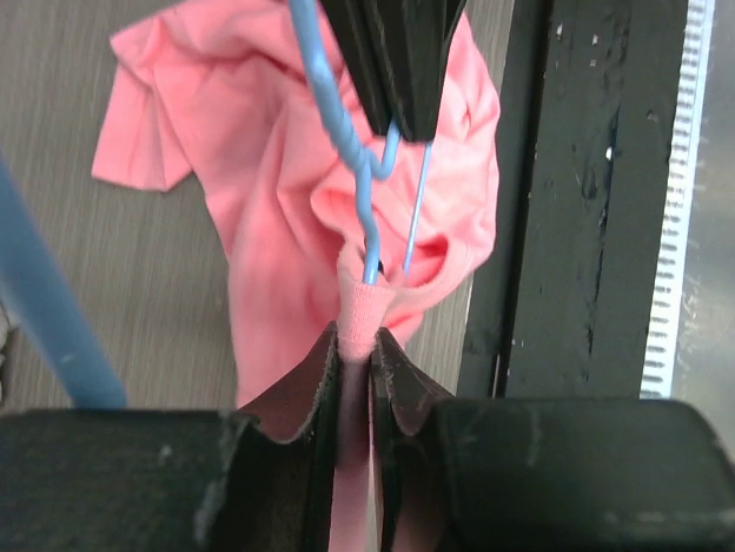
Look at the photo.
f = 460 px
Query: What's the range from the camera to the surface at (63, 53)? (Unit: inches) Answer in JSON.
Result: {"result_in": 12.4}
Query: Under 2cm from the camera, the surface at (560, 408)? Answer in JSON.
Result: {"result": false}
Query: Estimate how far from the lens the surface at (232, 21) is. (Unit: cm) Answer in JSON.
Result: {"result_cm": 27.4}
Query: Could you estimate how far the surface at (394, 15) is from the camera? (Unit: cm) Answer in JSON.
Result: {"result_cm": 10.5}
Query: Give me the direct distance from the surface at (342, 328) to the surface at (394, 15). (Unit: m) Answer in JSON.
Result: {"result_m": 0.077}
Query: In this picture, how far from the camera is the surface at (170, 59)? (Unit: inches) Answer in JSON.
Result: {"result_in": 12.0}
